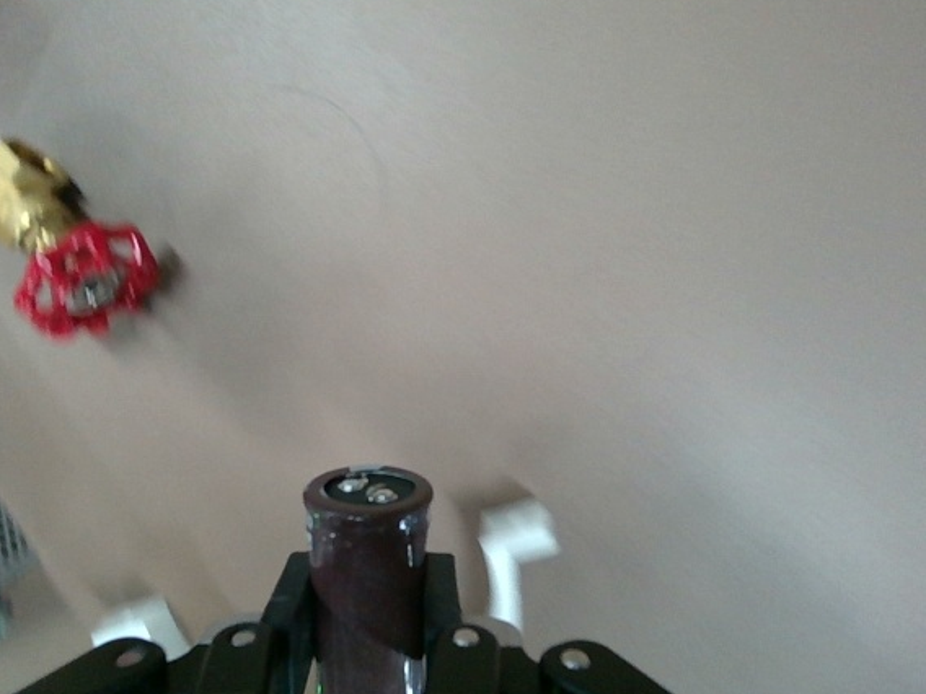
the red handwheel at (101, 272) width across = 4.8 cm
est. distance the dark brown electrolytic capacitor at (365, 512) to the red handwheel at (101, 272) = 14.5 cm
